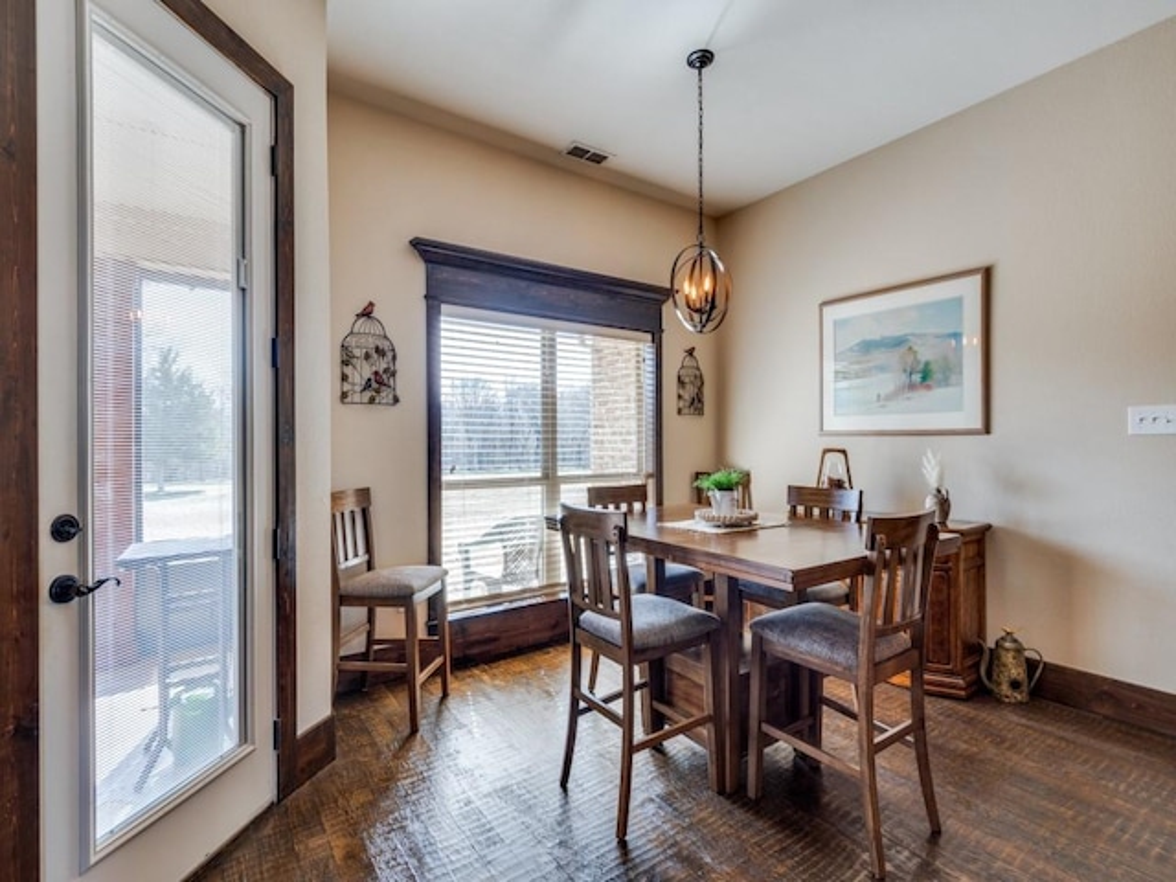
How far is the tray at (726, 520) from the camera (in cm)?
249.4
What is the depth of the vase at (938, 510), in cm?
302.1
